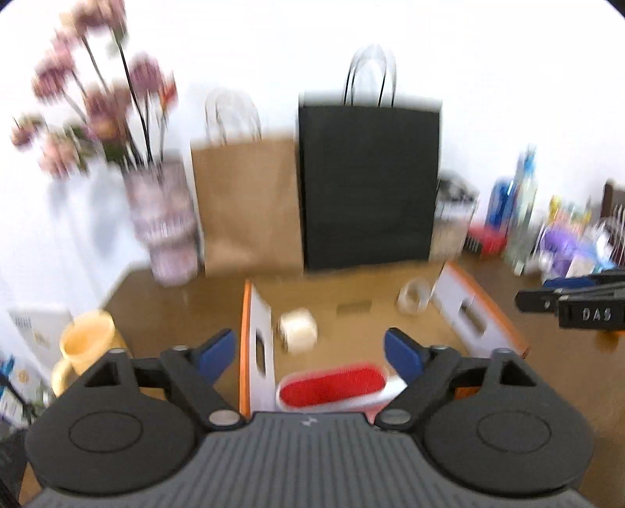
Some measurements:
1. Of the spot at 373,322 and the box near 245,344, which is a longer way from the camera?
The spot at 373,322.
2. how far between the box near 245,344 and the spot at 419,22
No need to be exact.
27 inches.
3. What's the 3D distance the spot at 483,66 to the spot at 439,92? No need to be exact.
6 inches.
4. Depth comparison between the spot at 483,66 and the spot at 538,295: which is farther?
The spot at 483,66.
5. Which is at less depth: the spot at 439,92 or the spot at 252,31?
The spot at 252,31.
